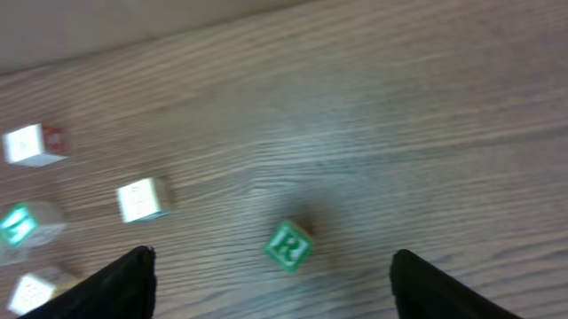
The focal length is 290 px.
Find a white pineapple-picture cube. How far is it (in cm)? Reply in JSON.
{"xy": [34, 144], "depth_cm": 26.0}
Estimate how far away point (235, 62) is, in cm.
28.2
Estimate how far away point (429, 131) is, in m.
0.249
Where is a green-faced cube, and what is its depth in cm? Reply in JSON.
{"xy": [288, 247], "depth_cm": 21.7}
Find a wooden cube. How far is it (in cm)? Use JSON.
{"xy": [32, 222], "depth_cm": 24.8}
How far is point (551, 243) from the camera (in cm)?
22.4
